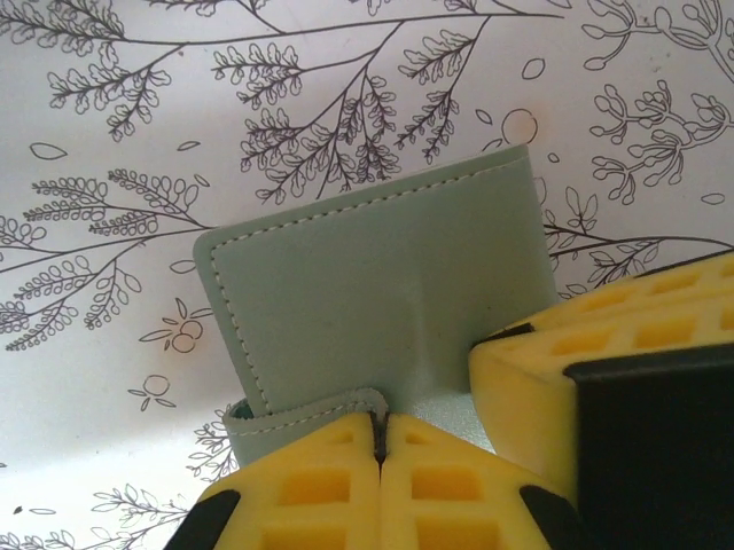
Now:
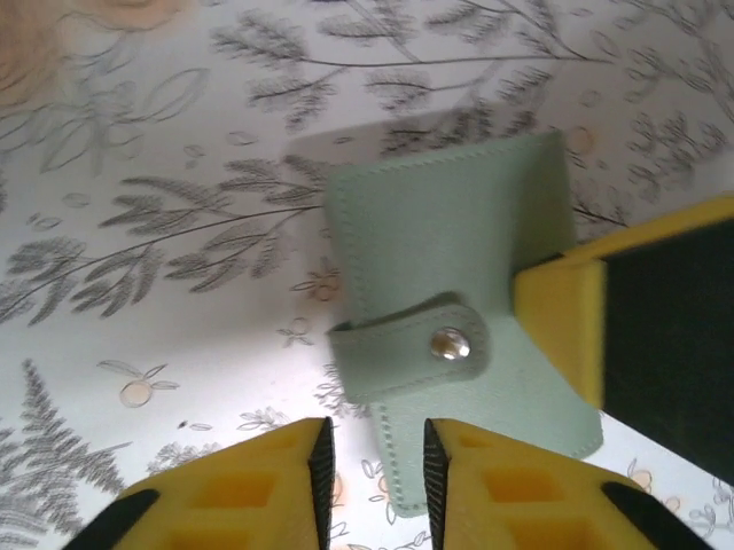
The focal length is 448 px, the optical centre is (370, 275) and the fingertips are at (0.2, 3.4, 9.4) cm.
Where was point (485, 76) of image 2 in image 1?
[381, 46]
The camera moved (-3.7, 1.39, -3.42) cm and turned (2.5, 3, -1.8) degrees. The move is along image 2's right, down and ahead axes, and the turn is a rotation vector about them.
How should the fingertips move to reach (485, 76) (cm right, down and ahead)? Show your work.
In image 1: (381, 46)
Lens distortion: small
With the camera's turn undone = (381, 46) rotated by (-2.5, -3, 1.8) degrees = (364, 70)
Shift in x = 364 - 485 = -121 px
Pixels from centre = 364 - 370 = -6 px
Depth = (focal length * move right - pixels from centre * move ahead) / shift = (448 * (-3.7) - (-6) * (-3.42)) / (-121) = (-1657.6 - 20.52) / (-121) = -1678.12 / (-121) = 13.9 cm
Right of the camera = (x - centre x) * depth / focal length = (485 - 370) * 13.9 / 448 = 3.6 cm
Down from the camera = (y - centre y) * depth / focal length = (76 - 275) * 13.9 / 448 = -6.2 cm
From the fingertips = (right, down, depth) - fingertips = (3.6, -6.2, 13.9) - (0.2, 3.4, 9.4) = (3.4, -9.6, 4.5) cm
Is that point where the fingertips would close? no
